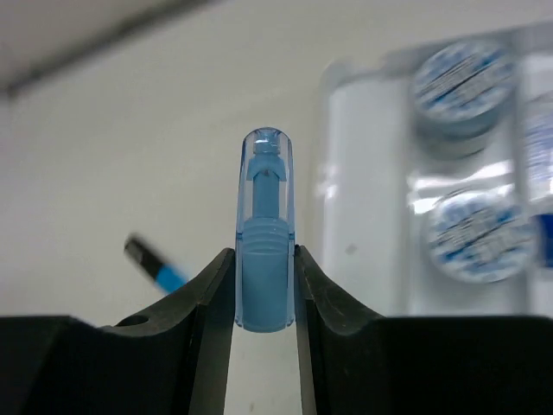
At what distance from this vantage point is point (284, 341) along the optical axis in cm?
32.3

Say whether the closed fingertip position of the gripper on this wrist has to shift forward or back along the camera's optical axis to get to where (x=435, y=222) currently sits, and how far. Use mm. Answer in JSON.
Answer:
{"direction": "forward", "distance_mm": 74}

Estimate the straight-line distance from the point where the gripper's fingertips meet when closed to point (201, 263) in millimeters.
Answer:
245

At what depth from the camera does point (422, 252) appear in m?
0.285

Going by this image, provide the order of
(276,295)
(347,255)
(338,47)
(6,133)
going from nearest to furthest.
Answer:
(276,295)
(347,255)
(338,47)
(6,133)

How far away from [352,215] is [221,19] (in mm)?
317

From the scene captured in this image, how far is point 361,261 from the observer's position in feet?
1.001

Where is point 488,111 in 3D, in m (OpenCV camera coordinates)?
(0.139, -0.065, 0.223)

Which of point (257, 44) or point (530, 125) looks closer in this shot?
point (530, 125)

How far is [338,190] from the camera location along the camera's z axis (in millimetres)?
327

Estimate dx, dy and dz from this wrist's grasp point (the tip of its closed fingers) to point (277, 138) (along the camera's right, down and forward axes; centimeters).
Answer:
(0.5, -5.1, 0.3)

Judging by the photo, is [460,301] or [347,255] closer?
[460,301]

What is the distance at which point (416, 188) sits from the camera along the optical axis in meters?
0.297

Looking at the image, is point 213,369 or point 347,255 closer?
point 213,369

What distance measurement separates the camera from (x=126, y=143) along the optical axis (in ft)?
1.533

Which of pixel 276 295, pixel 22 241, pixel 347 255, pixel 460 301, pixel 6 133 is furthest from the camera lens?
pixel 6 133

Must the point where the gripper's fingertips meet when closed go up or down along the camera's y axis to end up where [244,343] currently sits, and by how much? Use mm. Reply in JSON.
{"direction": "down", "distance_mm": 114}

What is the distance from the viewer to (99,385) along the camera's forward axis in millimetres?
40

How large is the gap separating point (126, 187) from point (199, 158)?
11.8cm

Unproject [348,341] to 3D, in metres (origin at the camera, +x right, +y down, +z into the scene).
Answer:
(0.009, 0.017, 0.043)

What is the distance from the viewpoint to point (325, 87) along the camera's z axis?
0.354 metres

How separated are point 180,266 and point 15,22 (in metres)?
0.461

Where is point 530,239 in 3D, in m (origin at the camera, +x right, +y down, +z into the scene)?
(0.148, 0.018, 0.198)

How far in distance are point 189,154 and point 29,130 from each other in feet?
1.184

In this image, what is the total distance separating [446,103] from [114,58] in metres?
0.492

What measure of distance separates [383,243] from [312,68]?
7.99 inches

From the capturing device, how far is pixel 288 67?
15.09 inches
